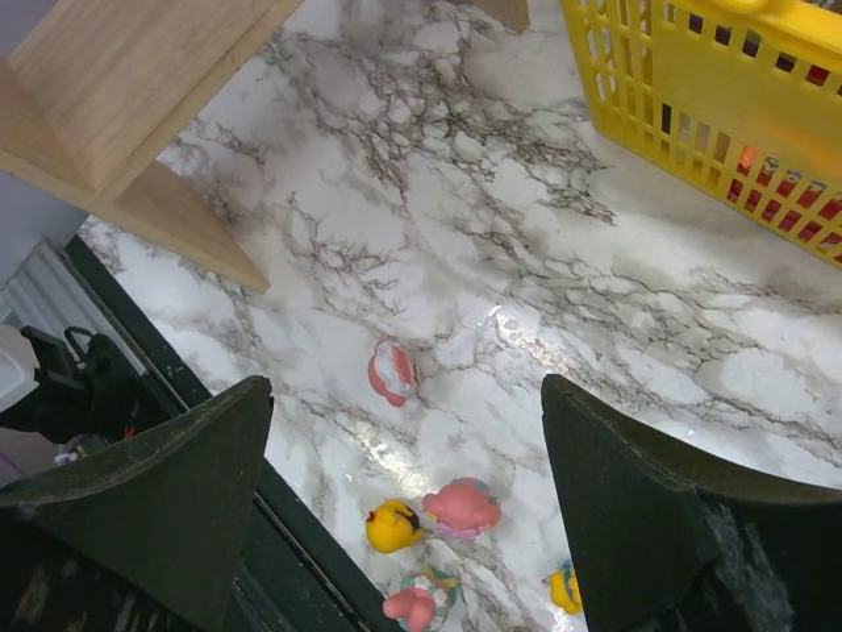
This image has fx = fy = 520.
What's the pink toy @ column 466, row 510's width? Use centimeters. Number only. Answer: 4.6
